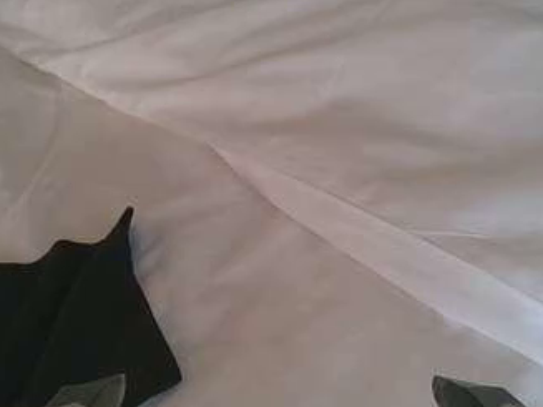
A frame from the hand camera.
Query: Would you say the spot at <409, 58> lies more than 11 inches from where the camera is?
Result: Yes.
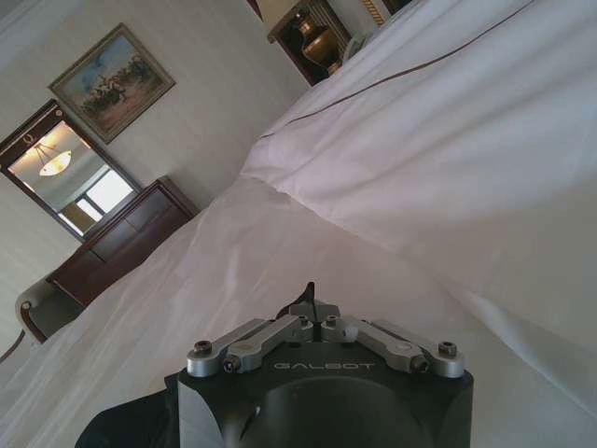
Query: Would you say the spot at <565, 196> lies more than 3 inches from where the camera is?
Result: Yes.
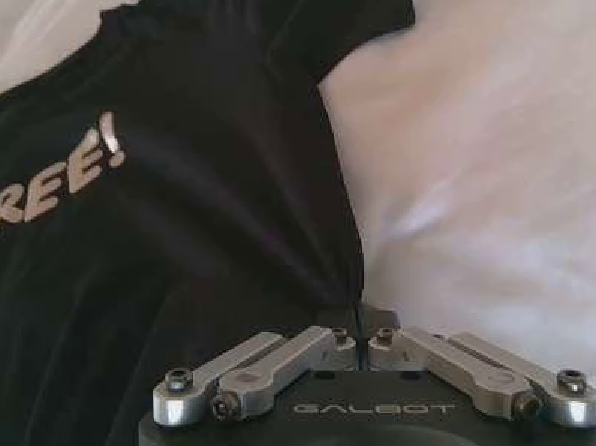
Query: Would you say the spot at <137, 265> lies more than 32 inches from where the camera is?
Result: No.
